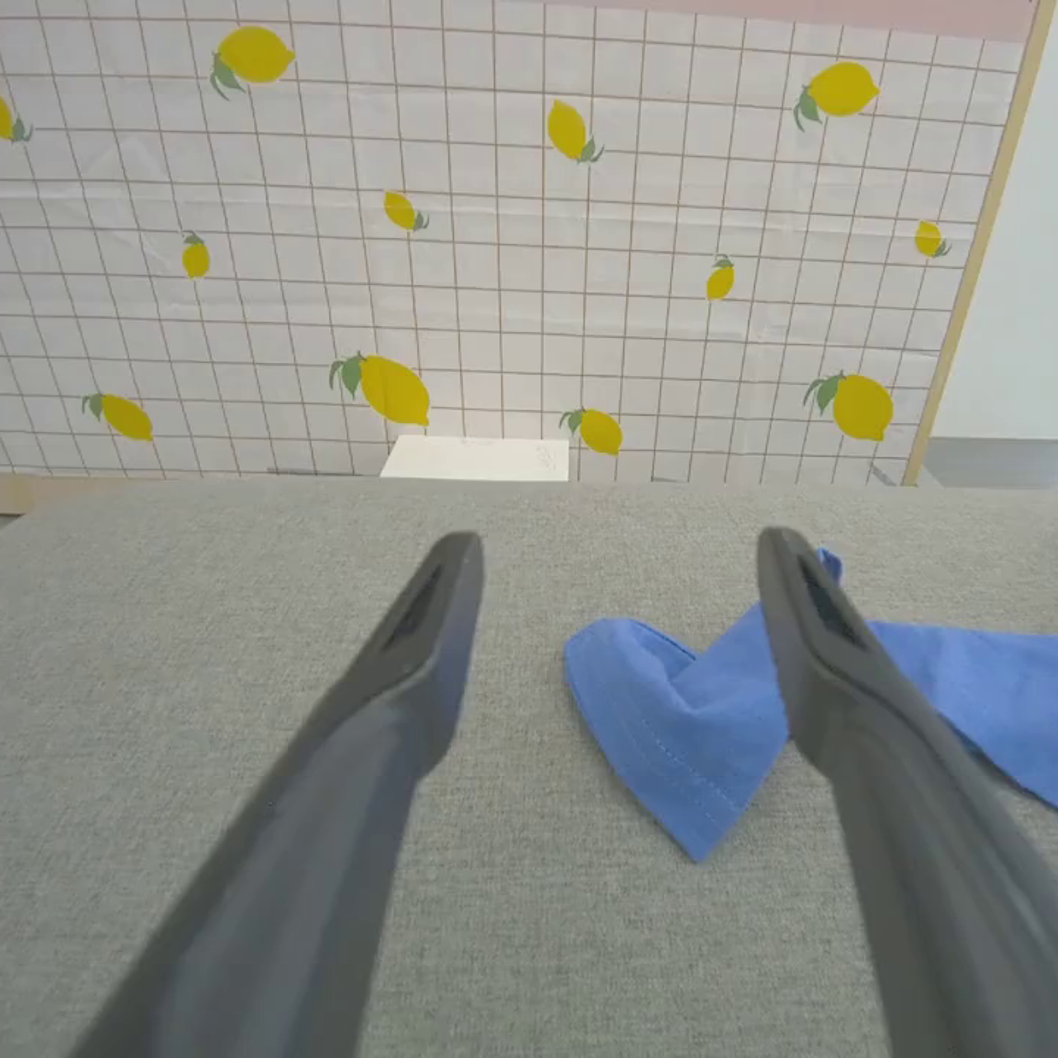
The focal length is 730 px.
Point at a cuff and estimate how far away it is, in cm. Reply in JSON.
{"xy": [681, 733], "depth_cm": 22.7}
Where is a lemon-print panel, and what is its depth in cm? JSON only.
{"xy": [463, 219], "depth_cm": 81.5}
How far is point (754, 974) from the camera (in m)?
0.18
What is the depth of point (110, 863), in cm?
20.9
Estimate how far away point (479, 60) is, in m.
0.74
